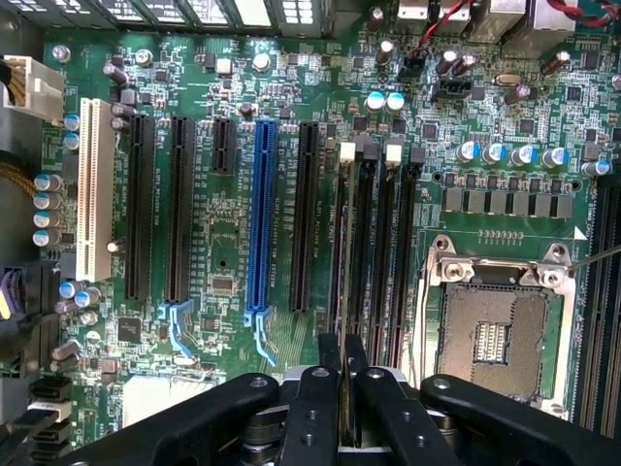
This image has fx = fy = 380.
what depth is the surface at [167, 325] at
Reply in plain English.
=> The depth is 19.5 cm.
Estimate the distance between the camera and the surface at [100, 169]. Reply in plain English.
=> Somewhere near 17.9 cm.
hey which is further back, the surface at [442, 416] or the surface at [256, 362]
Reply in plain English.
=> I think the surface at [256, 362].
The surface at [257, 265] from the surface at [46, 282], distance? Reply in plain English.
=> About 10.4 cm apart.
